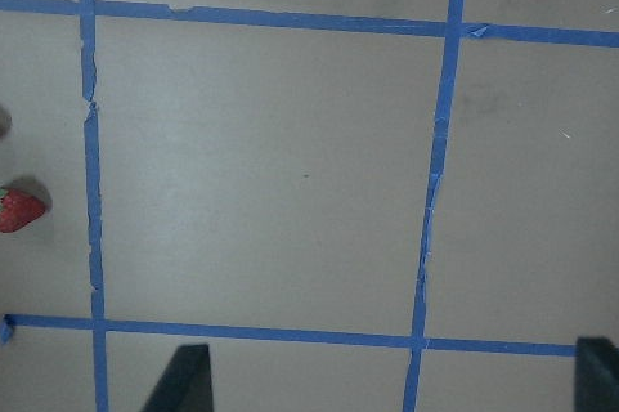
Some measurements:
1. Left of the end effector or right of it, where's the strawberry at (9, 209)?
Left.
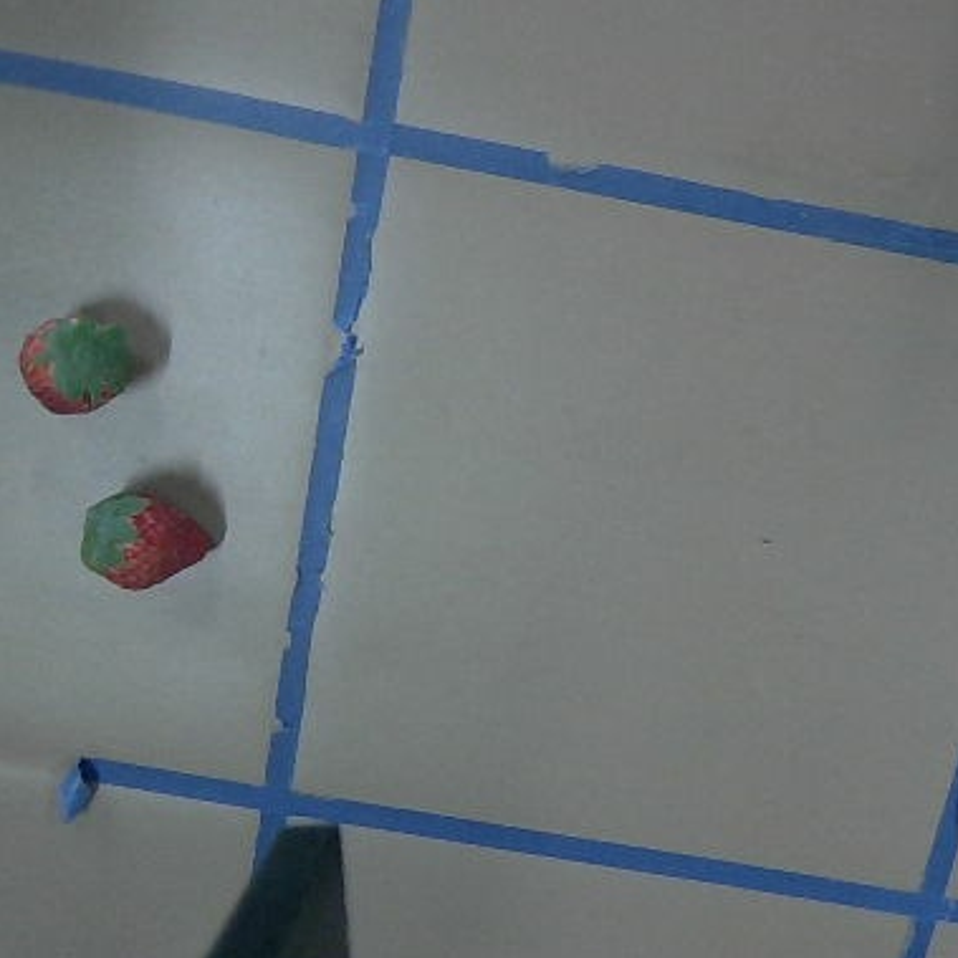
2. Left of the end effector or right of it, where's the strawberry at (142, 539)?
Left.
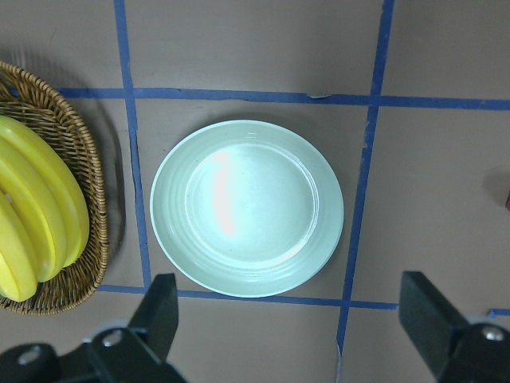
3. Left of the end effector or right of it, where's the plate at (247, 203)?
Left.
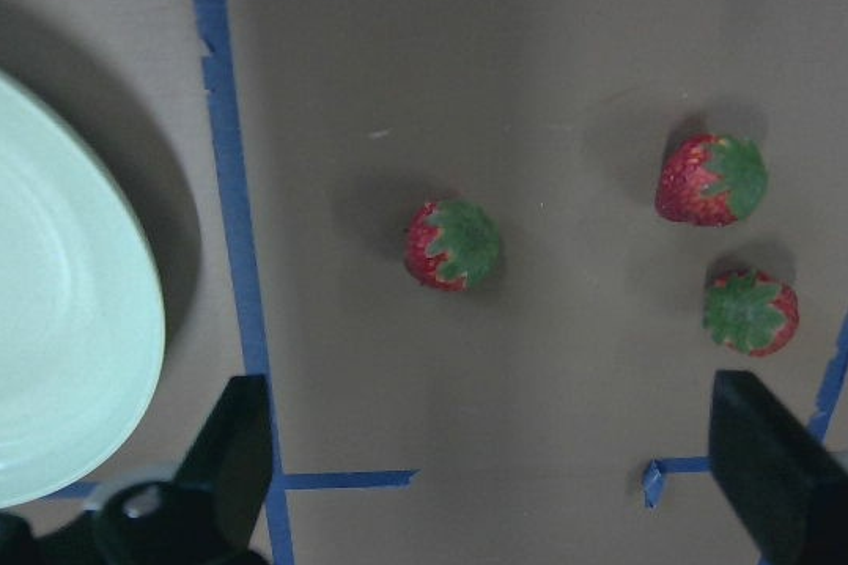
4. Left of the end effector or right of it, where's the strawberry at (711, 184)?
Right.
